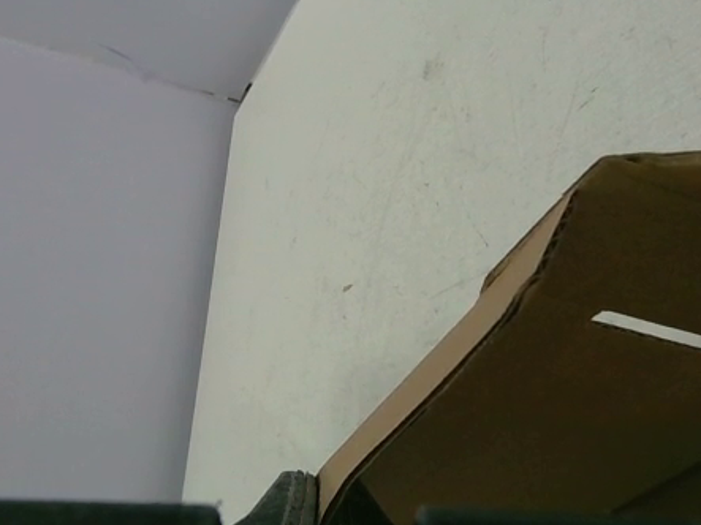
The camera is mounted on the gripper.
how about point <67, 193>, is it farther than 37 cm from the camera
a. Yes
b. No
a.
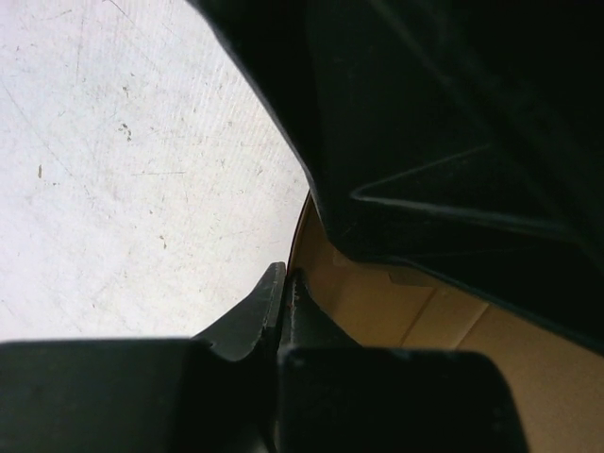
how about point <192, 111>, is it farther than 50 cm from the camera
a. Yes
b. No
b.
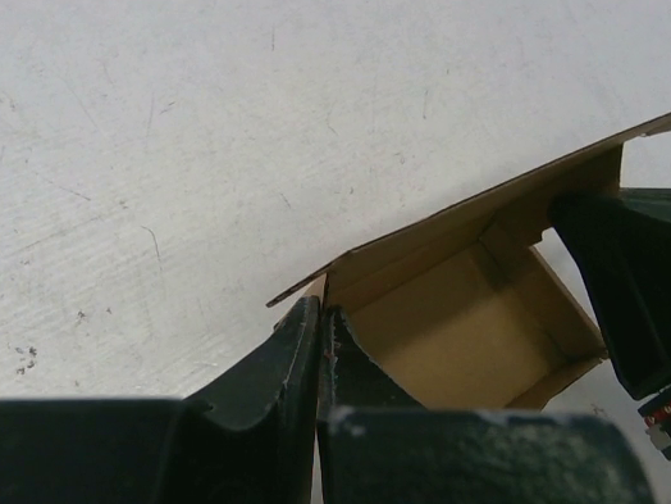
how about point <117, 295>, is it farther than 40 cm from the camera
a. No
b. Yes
a.
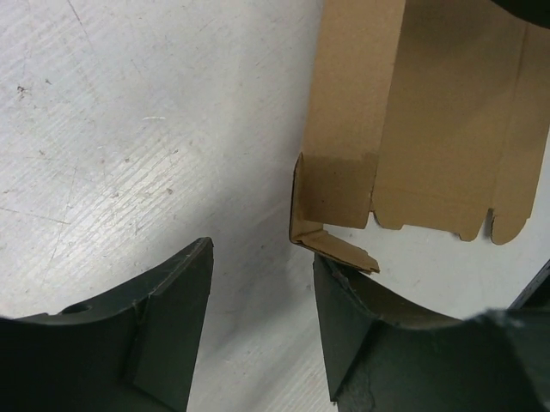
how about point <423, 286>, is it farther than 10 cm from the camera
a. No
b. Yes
b.
